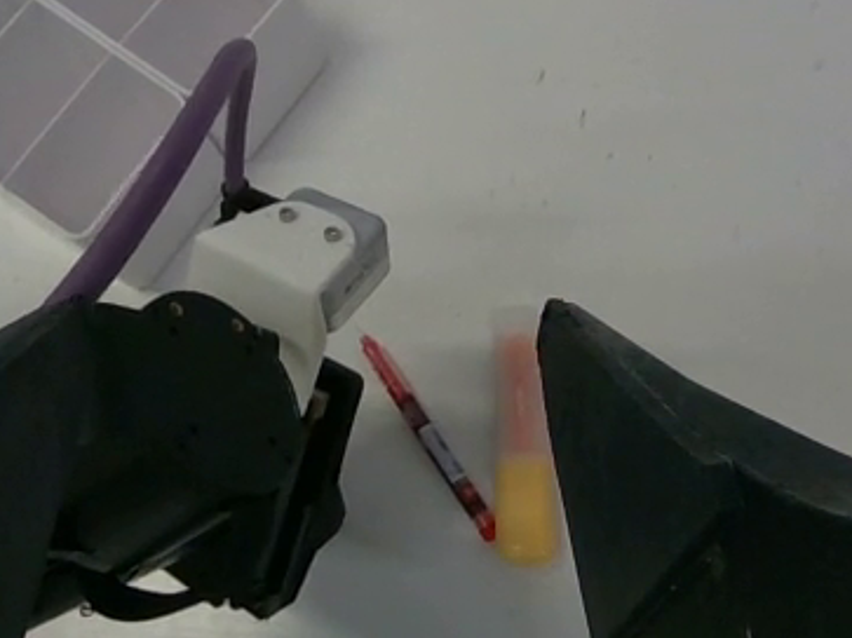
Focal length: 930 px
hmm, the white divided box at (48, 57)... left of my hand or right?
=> left
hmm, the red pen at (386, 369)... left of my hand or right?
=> right
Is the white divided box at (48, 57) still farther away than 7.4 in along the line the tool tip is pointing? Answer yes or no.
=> yes
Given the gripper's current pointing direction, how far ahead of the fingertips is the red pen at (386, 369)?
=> about 0.148 m
